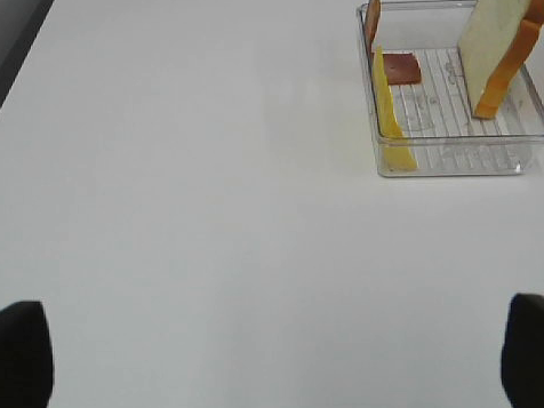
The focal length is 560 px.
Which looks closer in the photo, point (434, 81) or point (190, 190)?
point (190, 190)

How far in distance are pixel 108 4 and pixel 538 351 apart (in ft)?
2.085

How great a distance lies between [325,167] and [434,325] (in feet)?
0.527

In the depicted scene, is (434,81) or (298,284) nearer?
(298,284)

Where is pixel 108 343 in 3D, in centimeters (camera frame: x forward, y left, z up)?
(37.9, 10.9, -9.2)

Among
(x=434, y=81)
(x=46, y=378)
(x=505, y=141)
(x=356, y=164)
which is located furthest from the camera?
(x=434, y=81)

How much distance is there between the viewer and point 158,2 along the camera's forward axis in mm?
639

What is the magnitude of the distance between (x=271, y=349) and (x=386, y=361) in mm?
75

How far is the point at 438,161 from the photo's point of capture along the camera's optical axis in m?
0.454

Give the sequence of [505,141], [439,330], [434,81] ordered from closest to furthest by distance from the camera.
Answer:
1. [439,330]
2. [505,141]
3. [434,81]

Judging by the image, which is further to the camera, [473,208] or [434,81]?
[434,81]

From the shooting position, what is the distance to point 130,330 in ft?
1.262

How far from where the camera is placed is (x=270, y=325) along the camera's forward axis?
0.384 metres

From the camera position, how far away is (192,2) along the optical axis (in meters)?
0.637

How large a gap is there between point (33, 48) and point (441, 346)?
19.37 inches

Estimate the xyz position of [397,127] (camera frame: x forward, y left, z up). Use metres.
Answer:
(0.452, -0.101, 0.062)

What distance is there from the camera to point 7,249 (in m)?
0.430

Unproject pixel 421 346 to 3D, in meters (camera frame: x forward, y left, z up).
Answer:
(0.371, -0.097, -0.093)

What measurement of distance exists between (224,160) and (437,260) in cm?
19.2

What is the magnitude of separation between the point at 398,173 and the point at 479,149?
6.5cm

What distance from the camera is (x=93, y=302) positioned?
40.0 cm

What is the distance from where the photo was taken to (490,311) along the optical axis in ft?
1.270

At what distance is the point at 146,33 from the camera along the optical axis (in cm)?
60.3
